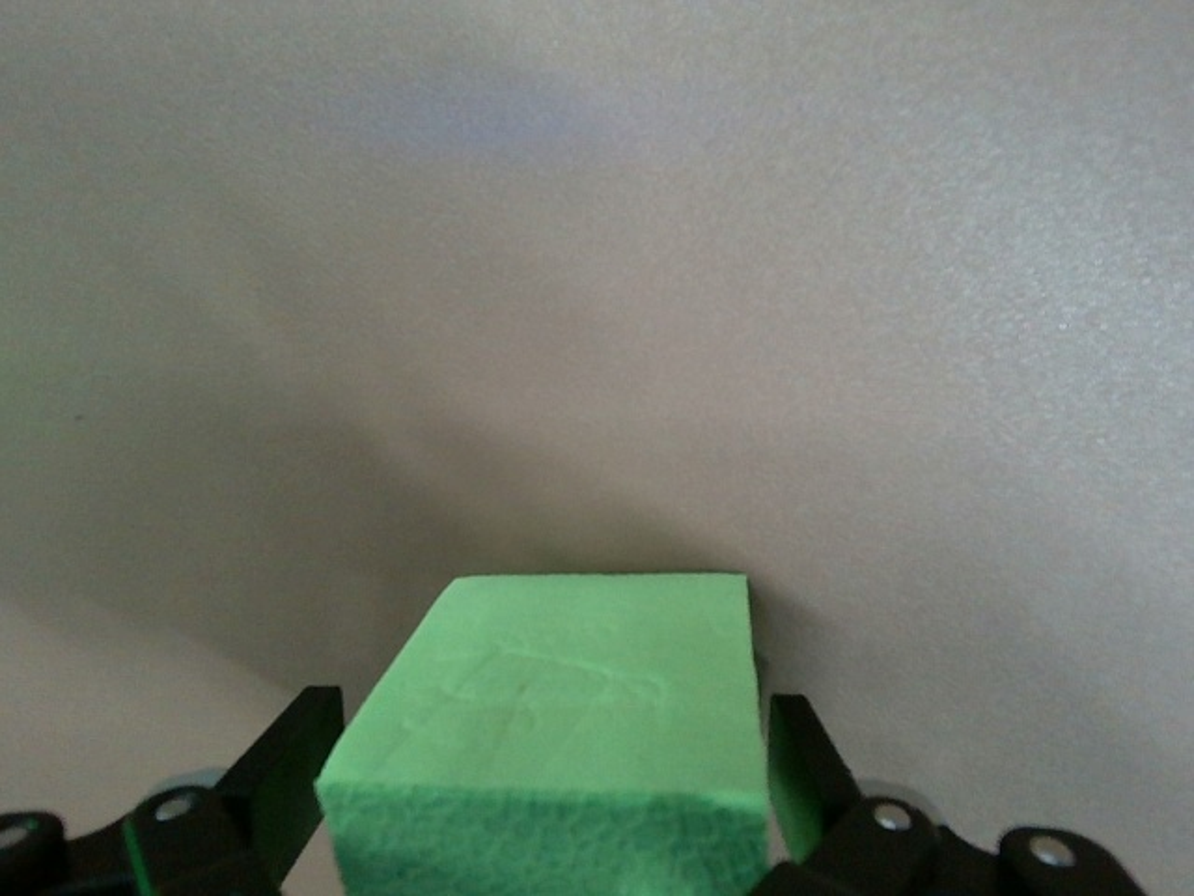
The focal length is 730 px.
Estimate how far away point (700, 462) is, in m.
0.136
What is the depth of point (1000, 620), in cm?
13.9
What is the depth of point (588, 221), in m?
0.124
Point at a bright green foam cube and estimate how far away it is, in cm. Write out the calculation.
Location: (556, 738)
Edge pixels: (344, 734), (760, 734)
Size in pixels = 760 - 344 = 416 px
Actual size ≈ 6.0 cm
Distance = focal length · actual size / size in pixels = 730 · 6.0 / 416 = 10.5 cm
